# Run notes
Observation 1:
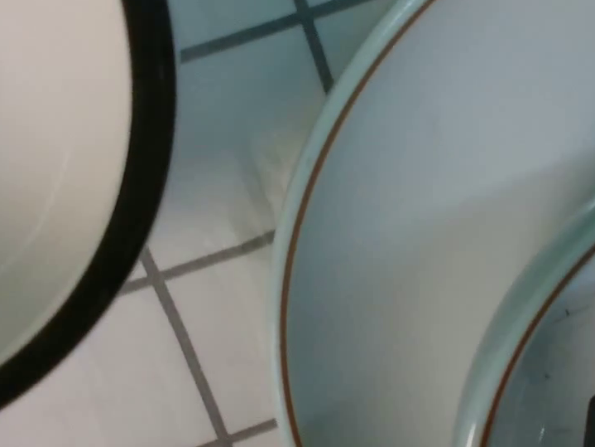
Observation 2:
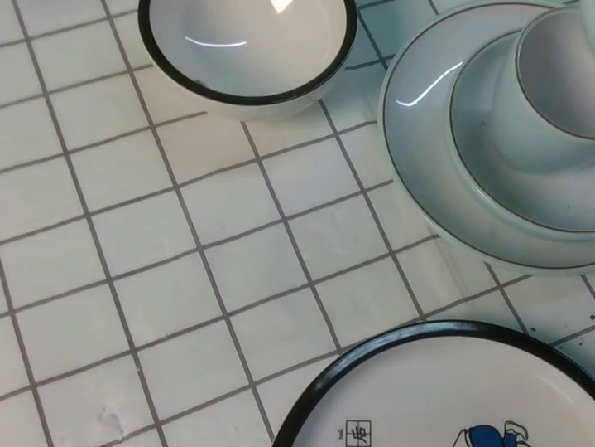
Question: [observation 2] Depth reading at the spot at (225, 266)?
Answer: Around 40.4 cm.

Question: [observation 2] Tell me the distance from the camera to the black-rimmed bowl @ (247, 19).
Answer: That's 44.1 cm.

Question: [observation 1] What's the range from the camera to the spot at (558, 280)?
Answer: It's 14.7 cm away.

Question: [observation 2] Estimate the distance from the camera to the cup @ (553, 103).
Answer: Roughly 37.2 cm.

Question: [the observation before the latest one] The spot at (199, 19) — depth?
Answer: Maybe 14.2 cm.

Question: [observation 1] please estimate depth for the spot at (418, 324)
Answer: 14.9 cm or so.

